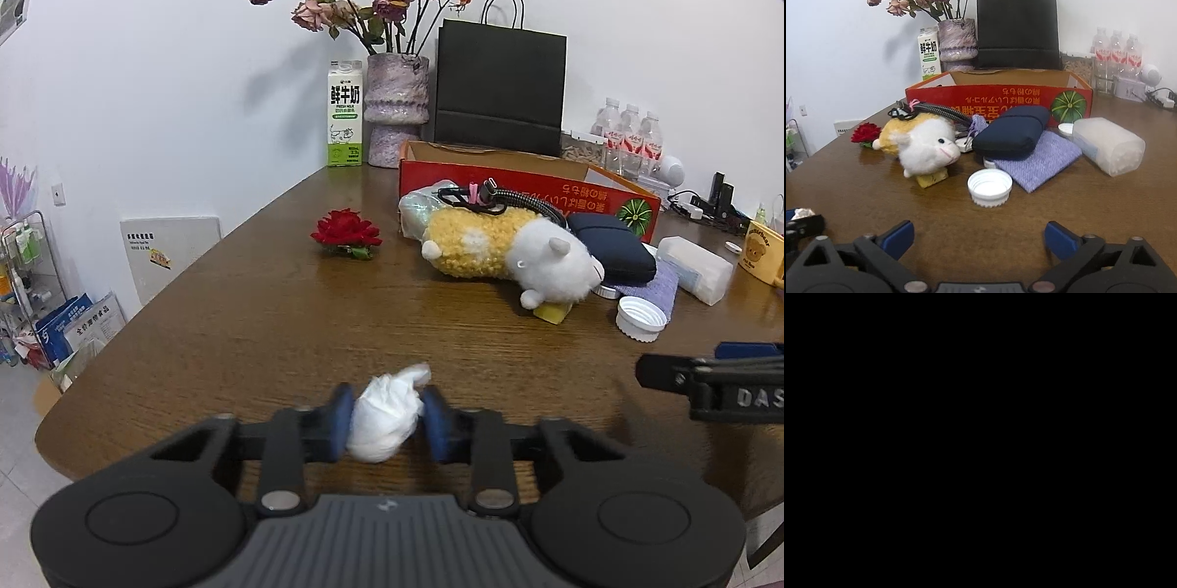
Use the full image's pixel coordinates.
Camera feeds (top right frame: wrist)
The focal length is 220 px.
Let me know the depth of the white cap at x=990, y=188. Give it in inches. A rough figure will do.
Its depth is about 8 inches.
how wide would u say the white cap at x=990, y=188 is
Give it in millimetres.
About 41 millimetres across.
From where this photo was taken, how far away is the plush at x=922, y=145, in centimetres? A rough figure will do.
The plush at x=922, y=145 sits about 21 centimetres away.
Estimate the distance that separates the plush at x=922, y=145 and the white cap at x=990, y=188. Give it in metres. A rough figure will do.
Somewhere around 0.08 metres.
